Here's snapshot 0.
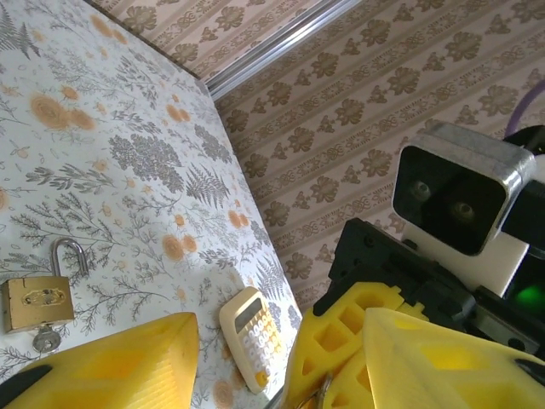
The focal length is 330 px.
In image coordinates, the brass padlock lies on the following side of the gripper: left.
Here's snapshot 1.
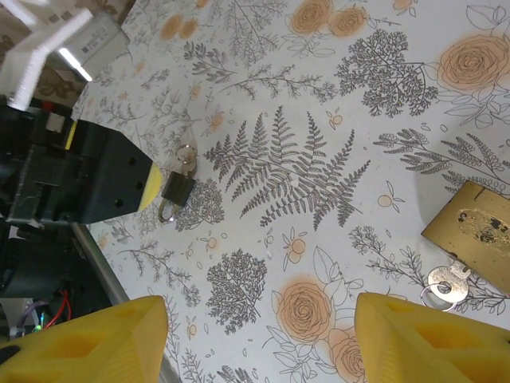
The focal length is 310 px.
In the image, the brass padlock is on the right.
